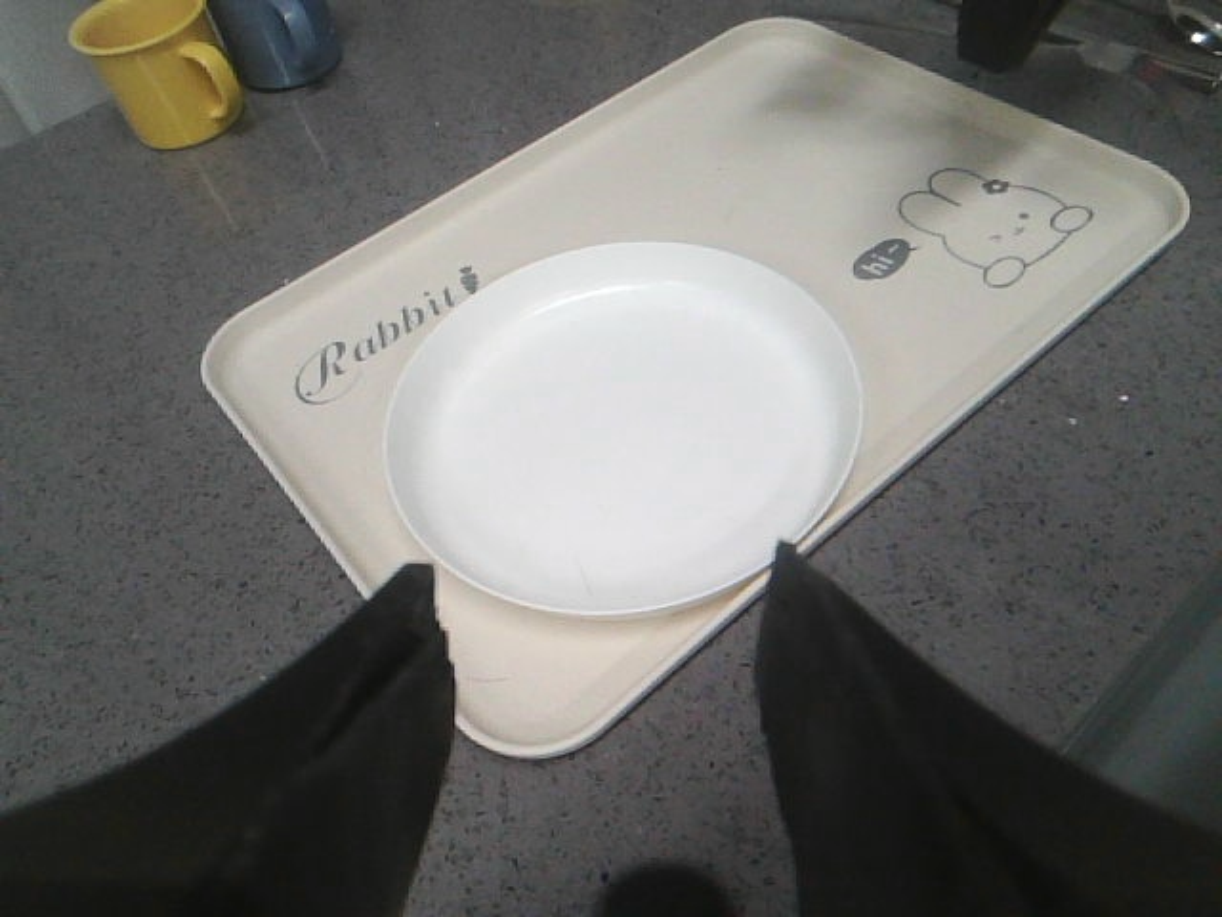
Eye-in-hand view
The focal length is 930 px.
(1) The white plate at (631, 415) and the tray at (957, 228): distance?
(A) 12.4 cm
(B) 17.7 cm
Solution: (B)
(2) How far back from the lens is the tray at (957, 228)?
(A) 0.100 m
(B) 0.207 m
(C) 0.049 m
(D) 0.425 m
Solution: (D)
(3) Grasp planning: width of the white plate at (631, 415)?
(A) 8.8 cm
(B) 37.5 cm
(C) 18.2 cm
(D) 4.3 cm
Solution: (C)
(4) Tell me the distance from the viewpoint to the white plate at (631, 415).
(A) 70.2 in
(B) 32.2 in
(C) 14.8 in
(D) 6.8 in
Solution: (C)
